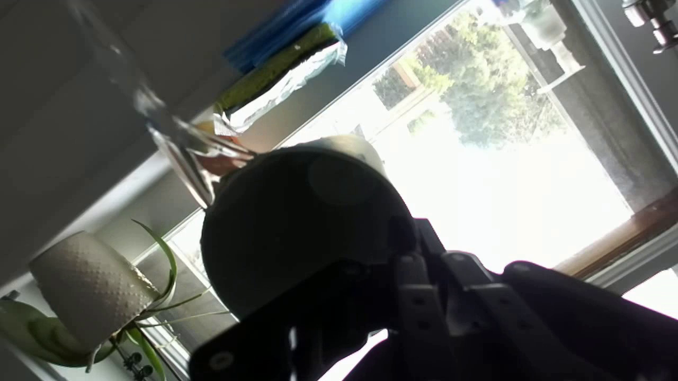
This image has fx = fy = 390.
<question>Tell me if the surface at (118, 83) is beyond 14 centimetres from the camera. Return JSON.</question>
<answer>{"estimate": true}</answer>
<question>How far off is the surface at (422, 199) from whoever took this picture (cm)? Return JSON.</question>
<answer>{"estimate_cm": 52.1}</answer>
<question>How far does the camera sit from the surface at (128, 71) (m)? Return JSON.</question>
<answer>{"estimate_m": 0.334}</answer>
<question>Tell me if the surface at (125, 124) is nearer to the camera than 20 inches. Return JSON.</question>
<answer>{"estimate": true}</answer>
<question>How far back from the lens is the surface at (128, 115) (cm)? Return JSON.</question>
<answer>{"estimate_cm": 34.2}</answer>
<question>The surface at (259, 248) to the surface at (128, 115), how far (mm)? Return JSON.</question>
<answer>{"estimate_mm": 232}</answer>
